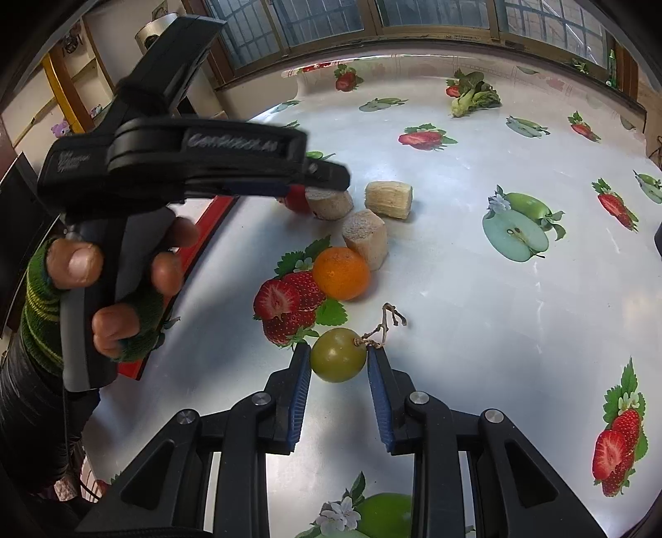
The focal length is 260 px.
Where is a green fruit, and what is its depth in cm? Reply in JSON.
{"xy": [336, 359], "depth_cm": 11.3}
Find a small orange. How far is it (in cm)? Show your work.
Location: (341, 273)
Endpoints: (320, 252), (361, 293)
Apparent span = √((361 - 320)² + (293 - 252)²) = 58 px
Actual span ≈ 3.6 cm
Depth = focal length · actual span / apparent span = 260 · 3.6 / 58 = 16.1 cm
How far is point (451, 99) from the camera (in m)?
0.355
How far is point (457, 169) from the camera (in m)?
0.223
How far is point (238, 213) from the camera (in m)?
0.271
